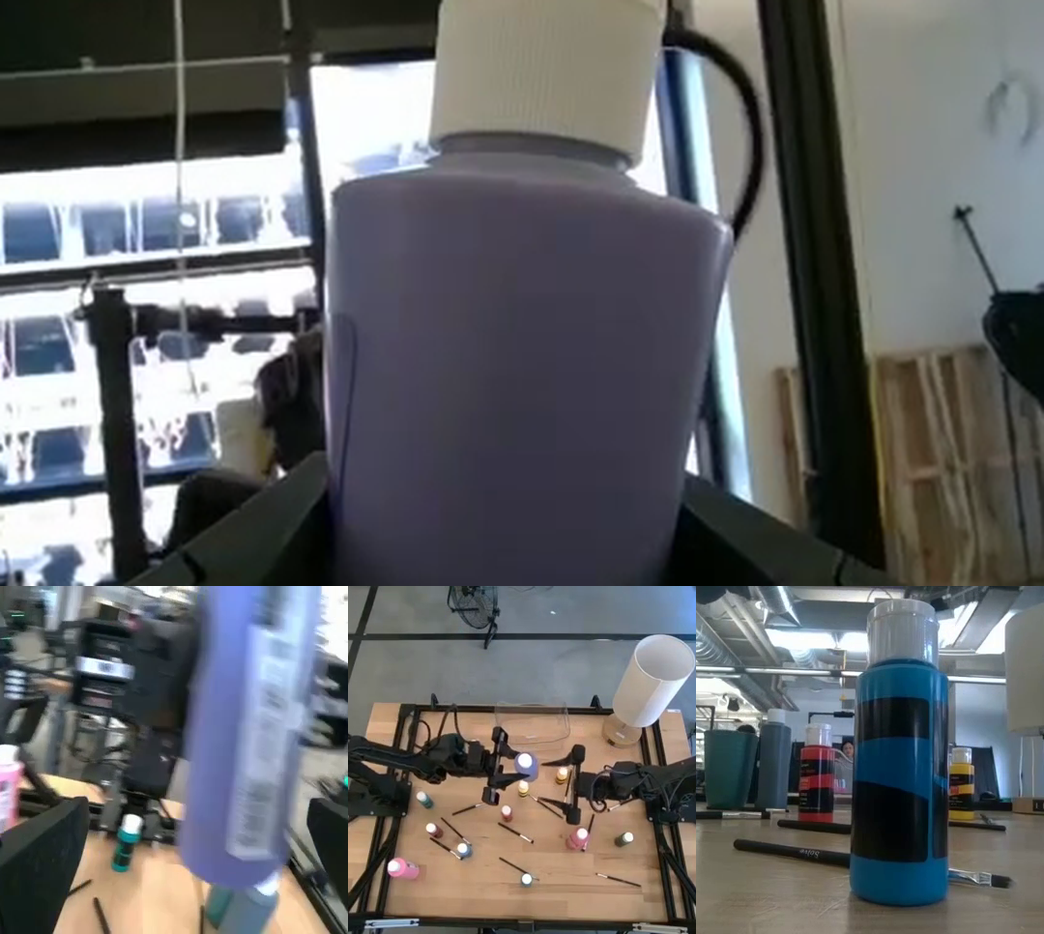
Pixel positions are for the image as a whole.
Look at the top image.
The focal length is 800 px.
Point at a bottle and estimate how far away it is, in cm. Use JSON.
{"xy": [511, 393], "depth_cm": 7.7}
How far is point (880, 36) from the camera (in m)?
3.00
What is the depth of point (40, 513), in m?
3.14
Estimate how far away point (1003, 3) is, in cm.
298.4
